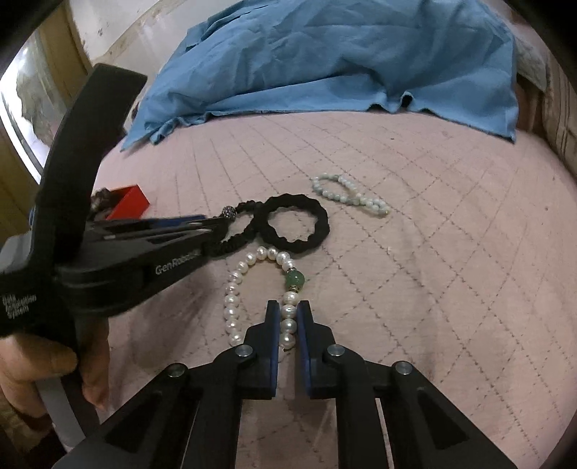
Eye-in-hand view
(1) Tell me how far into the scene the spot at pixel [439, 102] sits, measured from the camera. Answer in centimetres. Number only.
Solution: 24.8
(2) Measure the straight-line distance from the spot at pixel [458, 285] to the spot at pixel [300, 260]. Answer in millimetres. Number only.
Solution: 108
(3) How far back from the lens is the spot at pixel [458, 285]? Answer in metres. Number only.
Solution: 0.107
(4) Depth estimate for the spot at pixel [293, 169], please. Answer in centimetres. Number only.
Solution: 21.5
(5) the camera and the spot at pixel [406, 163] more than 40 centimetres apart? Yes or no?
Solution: No.
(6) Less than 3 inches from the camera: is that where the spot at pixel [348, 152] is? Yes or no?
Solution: No.
